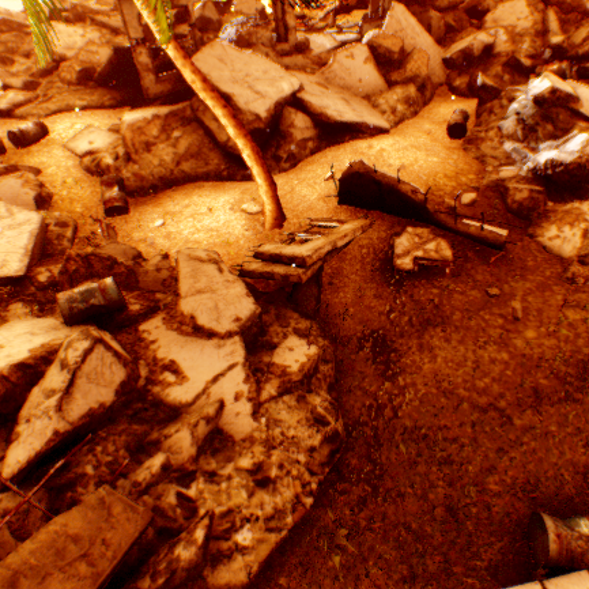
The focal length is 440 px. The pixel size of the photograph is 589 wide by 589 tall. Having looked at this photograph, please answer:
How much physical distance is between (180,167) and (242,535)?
28.4 ft

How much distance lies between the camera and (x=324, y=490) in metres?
6.08

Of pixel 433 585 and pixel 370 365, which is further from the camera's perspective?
pixel 370 365

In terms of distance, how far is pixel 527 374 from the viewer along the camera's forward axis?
6586 mm

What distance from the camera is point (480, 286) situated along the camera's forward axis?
25.8 ft

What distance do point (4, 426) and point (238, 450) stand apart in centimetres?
277

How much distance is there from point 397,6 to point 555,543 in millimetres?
16139

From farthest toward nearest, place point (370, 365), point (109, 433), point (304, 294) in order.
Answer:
point (304, 294), point (370, 365), point (109, 433)

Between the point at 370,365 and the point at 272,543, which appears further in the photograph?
the point at 370,365

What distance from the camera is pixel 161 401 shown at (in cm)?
645

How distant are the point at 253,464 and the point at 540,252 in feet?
22.2

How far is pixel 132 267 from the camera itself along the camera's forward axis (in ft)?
28.0

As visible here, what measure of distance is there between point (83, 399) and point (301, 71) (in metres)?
11.0

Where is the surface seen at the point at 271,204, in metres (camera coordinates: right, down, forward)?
(-0.44, -1.89, 9.02)

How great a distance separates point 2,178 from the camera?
34.5 ft

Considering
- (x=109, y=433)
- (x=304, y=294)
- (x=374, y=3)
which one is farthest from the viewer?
(x=374, y=3)

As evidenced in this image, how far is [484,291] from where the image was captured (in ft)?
25.4

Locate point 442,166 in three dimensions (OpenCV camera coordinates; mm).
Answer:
(3717, -3204, 10303)

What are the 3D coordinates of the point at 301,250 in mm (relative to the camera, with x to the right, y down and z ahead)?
(143, -743, 7202)

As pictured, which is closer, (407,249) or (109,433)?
(109,433)

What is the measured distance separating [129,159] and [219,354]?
696 cm

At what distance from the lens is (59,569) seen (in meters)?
4.35

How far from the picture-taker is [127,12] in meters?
10.5
